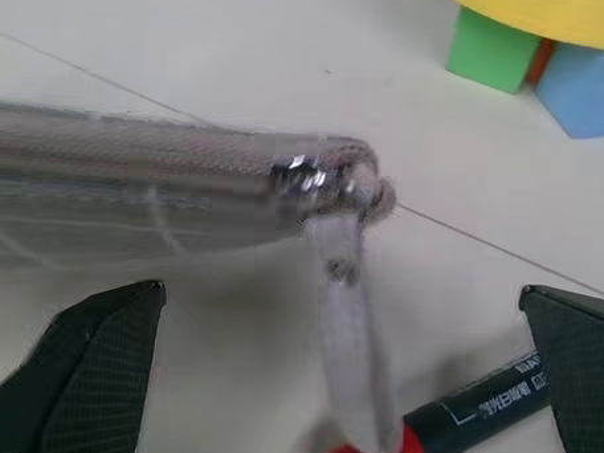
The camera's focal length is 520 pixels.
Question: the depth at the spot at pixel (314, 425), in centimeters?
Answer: Close to 16.5 centimeters.

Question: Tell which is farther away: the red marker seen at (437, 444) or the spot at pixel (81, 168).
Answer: The red marker seen at (437, 444) is the more distant one.

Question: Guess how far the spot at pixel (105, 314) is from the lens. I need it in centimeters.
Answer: Its depth is about 7.4 centimeters.

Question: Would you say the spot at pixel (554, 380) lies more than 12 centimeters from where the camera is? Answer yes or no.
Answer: no

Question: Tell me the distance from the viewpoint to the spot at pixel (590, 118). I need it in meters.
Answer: 0.315 meters or so.

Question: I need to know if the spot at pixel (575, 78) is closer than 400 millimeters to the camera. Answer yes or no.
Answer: yes

